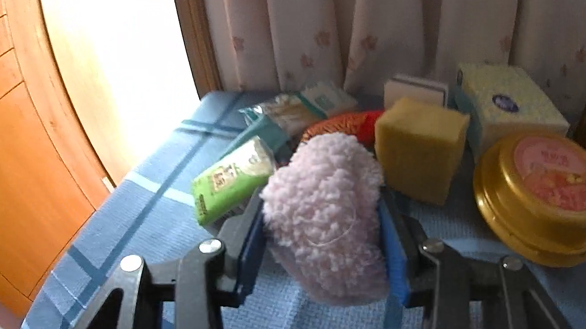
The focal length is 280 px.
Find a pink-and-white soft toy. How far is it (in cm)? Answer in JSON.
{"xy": [320, 201], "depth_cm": 9.9}
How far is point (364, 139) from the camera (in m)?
0.218
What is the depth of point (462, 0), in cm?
25.0
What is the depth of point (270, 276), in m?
0.157
